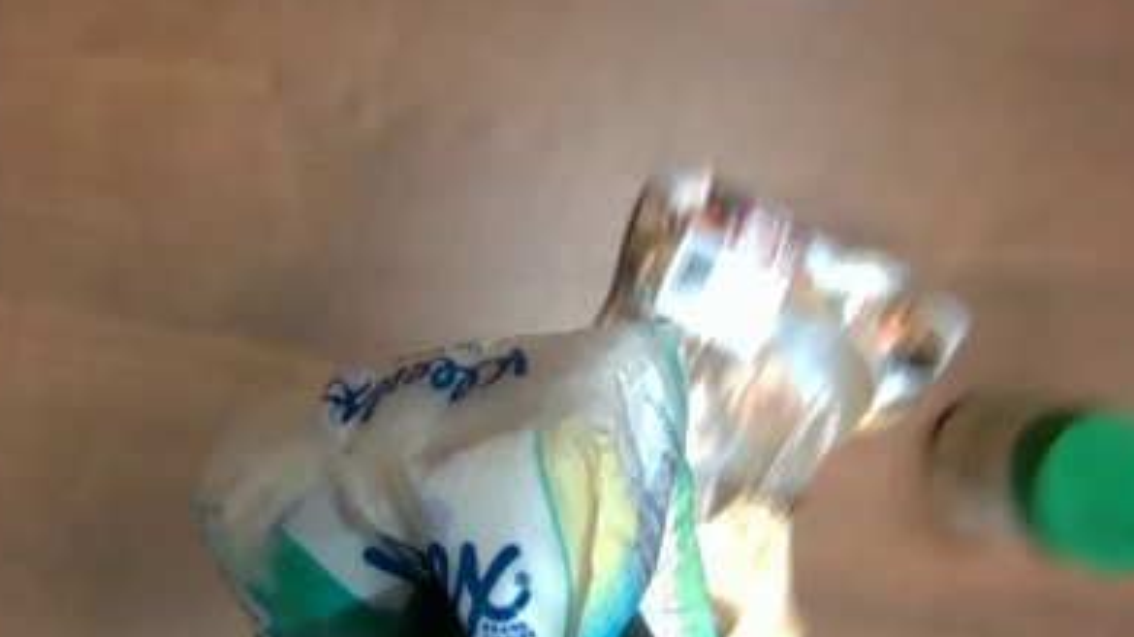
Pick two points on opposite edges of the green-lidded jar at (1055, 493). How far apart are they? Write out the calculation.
Real size ≈ 6.1 cm
Edges: (1044, 553), (1074, 405)
Size in the image = √((1074 − 1044)² + (553 − 405)²) = 151 px
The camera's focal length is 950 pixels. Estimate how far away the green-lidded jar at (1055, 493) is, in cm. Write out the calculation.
Distance = focal length × real size / size in the image = 950 × 6.1 / 151 = 38.4 cm
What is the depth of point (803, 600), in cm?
44.7
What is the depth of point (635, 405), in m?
0.096
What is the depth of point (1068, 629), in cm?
45.9
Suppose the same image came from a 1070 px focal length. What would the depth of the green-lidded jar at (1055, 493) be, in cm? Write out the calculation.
Distance = focal length × real size / size in the image = 1070 × 6.1 / 151 = 43.2 cm
